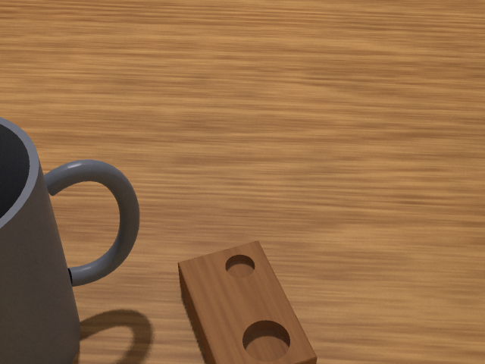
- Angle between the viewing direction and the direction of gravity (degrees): 46
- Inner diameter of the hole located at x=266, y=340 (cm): 2.3
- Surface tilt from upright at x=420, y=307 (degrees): 90
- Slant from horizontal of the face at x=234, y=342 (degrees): 0
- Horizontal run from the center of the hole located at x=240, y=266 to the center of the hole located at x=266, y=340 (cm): 4.8
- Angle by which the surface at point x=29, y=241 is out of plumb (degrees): 0
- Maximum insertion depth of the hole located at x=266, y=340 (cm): 0.8
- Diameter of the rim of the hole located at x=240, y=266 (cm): 1.6
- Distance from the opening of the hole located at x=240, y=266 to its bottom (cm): 0.5
